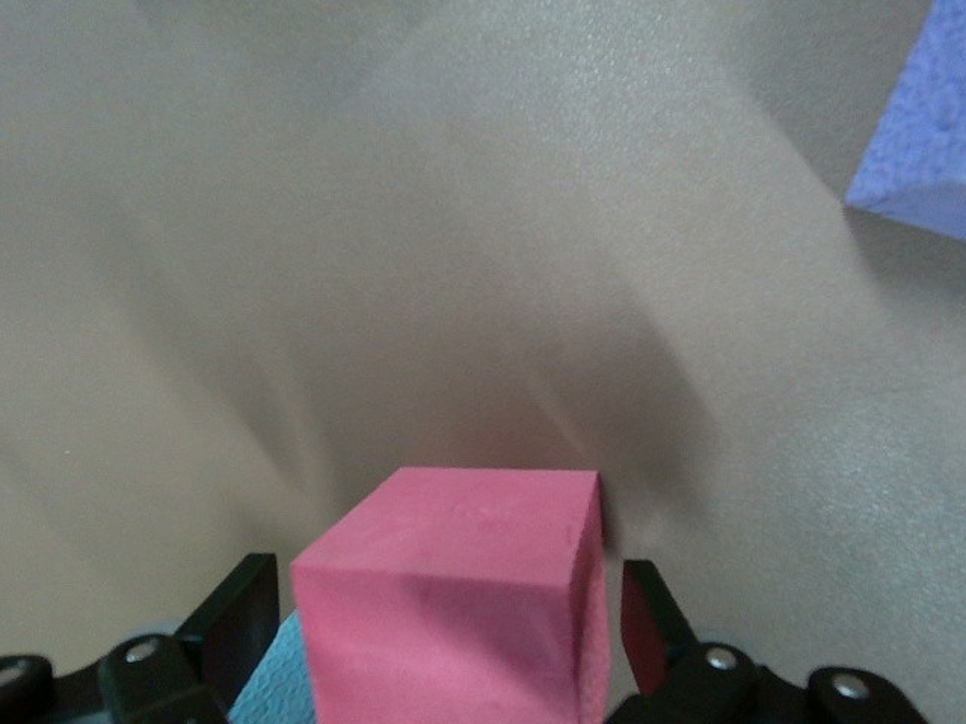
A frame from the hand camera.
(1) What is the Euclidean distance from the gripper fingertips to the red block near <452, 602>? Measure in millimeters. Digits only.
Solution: 53
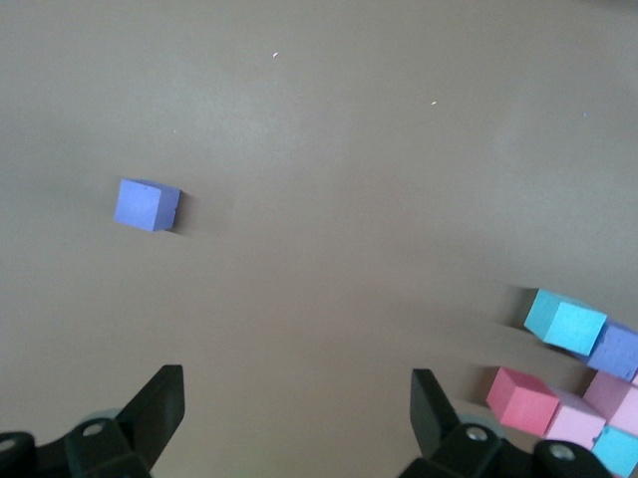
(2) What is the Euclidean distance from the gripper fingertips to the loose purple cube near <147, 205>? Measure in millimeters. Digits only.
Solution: 440
